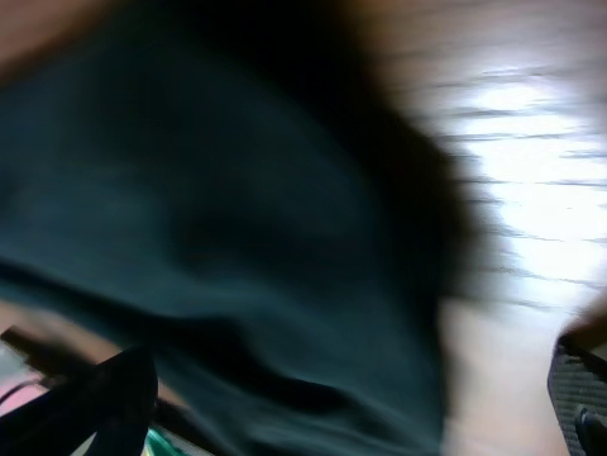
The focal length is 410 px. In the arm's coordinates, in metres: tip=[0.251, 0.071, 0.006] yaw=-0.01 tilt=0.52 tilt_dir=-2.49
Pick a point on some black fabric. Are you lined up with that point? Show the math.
Black fabric: at (183, 209)
Going straight down, the gripper lands at: (381, 319)
Gap right in the image: about -0.058 m
Gap up in the image: about 0.017 m
Image right, in the arm's axes = (cos(yaw), sin(yaw)) = (cos(-0.01), sin(-0.01)) = (1.000, -0.010)
Image up, in the arm's axes = (-sin(yaw), cos(yaw)) = (0.010, 1.000)
Move = gap right * image right + gap up * image up = -0.058 * (1.000, -0.010) + 0.017 * (0.010, 1.000) = (-0.058, 0.018) m
Target = tip + move = (0.251, 0.071) + (-0.058, 0.018) = (0.193, 0.089) m
Distance to move = sqrt((-0.058)^2 + 0.018^2) = 0.061 m
Lined up (within 0.02 m)? 0.061 >= 0.02, so no
